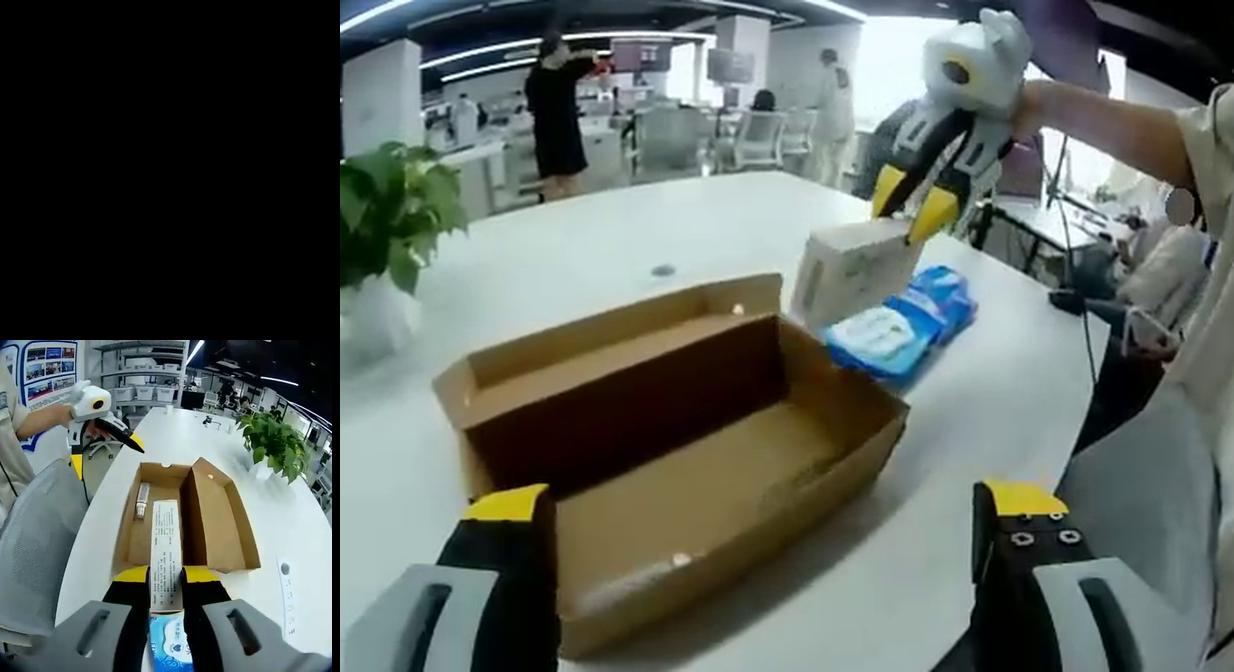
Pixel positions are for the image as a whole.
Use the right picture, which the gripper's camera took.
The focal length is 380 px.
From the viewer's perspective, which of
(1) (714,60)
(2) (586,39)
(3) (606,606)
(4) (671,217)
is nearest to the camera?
(3) (606,606)

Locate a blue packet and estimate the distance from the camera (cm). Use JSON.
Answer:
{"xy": [906, 325], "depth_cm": 45.6}

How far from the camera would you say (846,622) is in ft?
0.681

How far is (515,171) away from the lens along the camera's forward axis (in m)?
2.124

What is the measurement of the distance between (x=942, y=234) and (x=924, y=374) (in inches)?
23.66

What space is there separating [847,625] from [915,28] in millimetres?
5870

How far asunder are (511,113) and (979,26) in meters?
6.653

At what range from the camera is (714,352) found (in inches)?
12.54

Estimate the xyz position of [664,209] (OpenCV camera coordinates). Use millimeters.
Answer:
(-290, -300, 840)

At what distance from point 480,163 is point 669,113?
169.2 centimetres

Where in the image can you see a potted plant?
[363, 225]

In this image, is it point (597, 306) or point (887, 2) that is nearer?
point (597, 306)

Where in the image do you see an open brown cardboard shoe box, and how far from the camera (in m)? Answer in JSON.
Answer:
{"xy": [717, 454], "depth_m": 0.317}

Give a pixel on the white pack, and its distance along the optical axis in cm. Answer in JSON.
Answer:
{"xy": [852, 271], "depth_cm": 23.3}

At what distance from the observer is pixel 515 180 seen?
217.5 centimetres

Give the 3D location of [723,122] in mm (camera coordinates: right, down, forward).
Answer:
(-598, -2082, 3285)

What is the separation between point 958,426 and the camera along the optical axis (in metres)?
0.373

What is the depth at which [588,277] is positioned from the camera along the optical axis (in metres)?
0.542

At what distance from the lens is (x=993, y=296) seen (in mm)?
644

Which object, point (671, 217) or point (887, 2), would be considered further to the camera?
point (887, 2)

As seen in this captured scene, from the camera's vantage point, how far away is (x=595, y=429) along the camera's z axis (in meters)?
0.265
